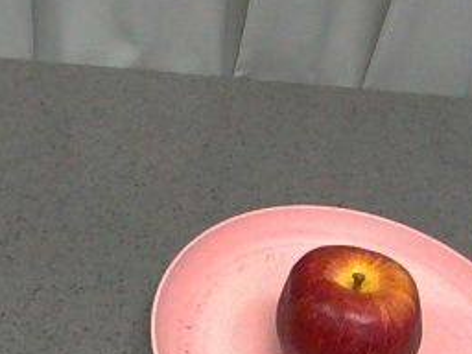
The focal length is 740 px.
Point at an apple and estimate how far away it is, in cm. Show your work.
Pixel: (351, 312)
Opposite edges: (277, 323), (421, 323)
Span in the image = 421 - 277 = 144 px
Actual span ~ 7.3 cm
Distance = focal length * actual span / span in the image = 740 * 7.3 / 144 = 37.5 cm
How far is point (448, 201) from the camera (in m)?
0.580
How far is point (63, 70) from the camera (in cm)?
73.1
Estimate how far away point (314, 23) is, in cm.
69.8
